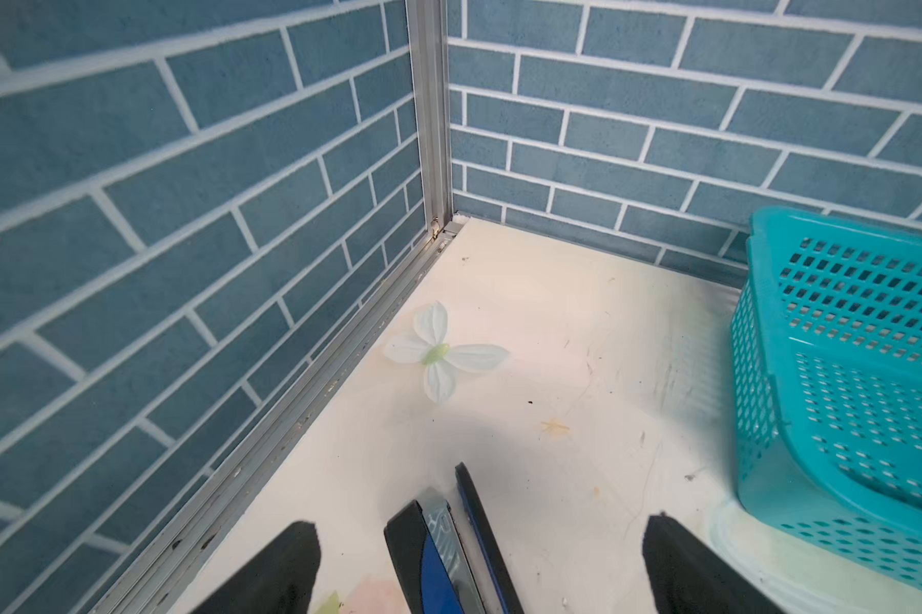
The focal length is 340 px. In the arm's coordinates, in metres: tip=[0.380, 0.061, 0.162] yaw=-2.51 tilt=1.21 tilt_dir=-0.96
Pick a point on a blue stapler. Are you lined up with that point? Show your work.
Blue stapler: pixel (442, 553)
Going straight down, the gripper lands at: (466, 599)
Offset right in the image: about -0.016 m
Offset up in the image: about 0.022 m
Image right, in the arm's axes = (cos(yaw), sin(yaw)) = (cos(-2.51), sin(-2.51)) = (-0.807, -0.590)
Image up, in the arm's axes = (-sin(yaw), cos(yaw)) = (0.590, -0.807)
Move = offset right * image right + offset up * image up = -0.016 * (-0.807, -0.590) + 0.022 * (0.590, -0.807) = (0.026, -0.008) m
Target = tip + move = (0.380, 0.061) + (0.026, -0.008) = (0.406, 0.053) m
Distance to move = sqrt(0.026^2 + (-0.008)^2) = 0.027 m
Lined up (within 0.02 m)? 0.027 >= 0.02, so no
